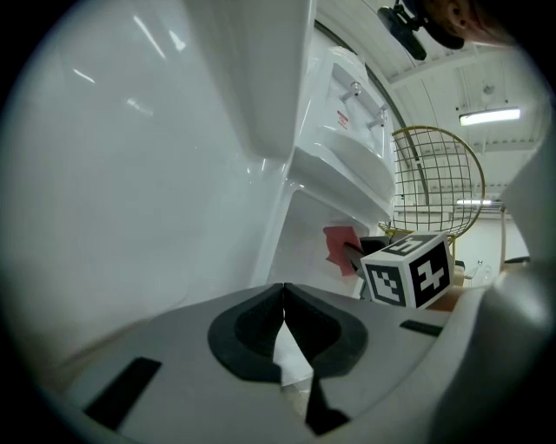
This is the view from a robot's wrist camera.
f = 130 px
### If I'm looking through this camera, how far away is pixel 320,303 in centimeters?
7.1

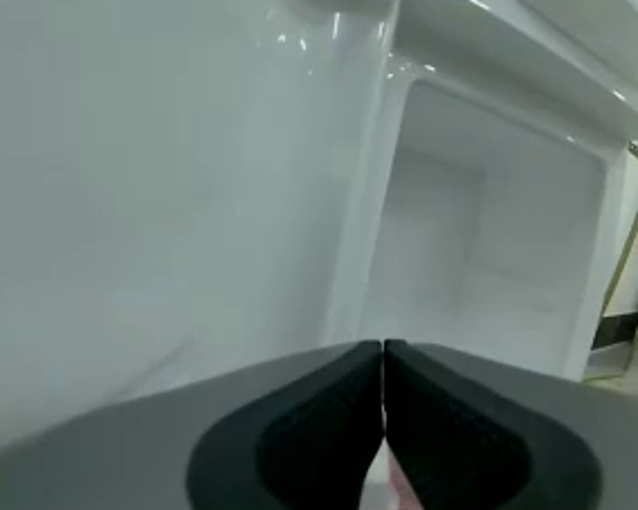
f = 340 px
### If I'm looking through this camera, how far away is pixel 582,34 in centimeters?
14.3

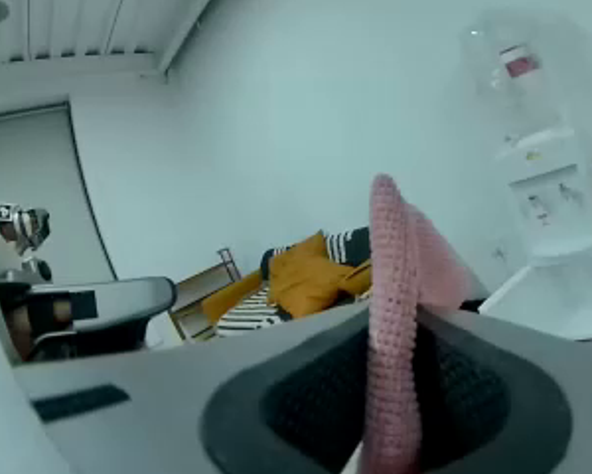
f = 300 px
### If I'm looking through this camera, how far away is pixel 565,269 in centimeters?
87.6

